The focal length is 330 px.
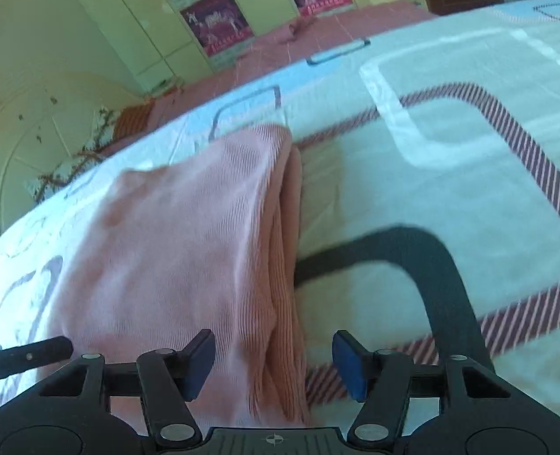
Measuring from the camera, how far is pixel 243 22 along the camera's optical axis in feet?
6.579

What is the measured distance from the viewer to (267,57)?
4.622 ft

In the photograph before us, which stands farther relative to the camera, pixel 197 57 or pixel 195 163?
pixel 197 57

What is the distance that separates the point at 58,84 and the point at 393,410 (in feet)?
6.914

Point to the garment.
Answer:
(187, 252)

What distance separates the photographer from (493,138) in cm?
21.1

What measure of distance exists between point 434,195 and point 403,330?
0.098 metres

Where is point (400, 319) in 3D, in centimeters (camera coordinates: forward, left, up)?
(16.3, -6.4, -4.8)

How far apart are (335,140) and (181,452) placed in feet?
0.928

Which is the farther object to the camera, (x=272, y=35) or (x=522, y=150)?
(x=272, y=35)

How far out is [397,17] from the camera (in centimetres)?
114.9

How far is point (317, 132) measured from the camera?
317 mm

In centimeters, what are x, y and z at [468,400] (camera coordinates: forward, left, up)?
(5.9, -4.4, -3.8)

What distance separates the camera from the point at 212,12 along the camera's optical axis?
1939 millimetres

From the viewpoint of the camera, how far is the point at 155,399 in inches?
2.55

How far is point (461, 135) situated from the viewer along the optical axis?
0.230 meters

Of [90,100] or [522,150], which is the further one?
[90,100]

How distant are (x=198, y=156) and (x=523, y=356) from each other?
28.9cm
